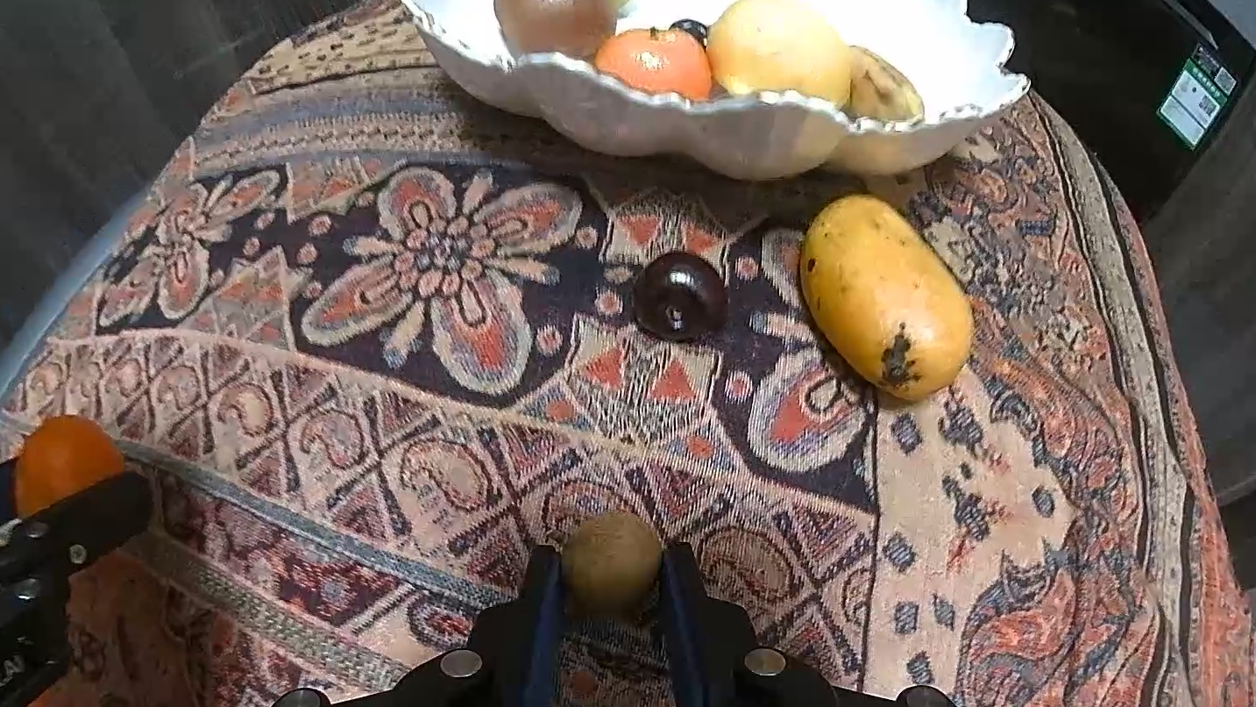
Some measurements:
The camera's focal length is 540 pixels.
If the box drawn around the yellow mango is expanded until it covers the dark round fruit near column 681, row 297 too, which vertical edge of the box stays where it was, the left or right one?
Right.
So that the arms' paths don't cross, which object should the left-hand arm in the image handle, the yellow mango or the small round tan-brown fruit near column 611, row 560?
The small round tan-brown fruit.
